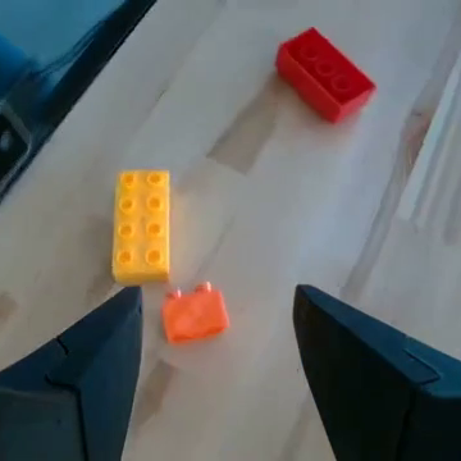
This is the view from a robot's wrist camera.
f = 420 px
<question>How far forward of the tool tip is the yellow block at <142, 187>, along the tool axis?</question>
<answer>14.7 centimetres</answer>
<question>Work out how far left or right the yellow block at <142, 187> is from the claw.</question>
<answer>Left: 3.5 centimetres</answer>
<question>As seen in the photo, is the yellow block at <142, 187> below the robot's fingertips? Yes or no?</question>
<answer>No</answer>
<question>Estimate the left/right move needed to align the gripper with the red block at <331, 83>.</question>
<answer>Right: 8.7 centimetres</answer>
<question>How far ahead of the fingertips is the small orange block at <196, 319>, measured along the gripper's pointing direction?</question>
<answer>8.6 centimetres</answer>
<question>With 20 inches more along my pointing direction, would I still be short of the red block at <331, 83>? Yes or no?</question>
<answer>No</answer>
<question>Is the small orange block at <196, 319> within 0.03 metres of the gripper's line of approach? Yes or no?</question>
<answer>No</answer>
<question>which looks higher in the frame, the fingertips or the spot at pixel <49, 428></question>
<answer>The fingertips</answer>
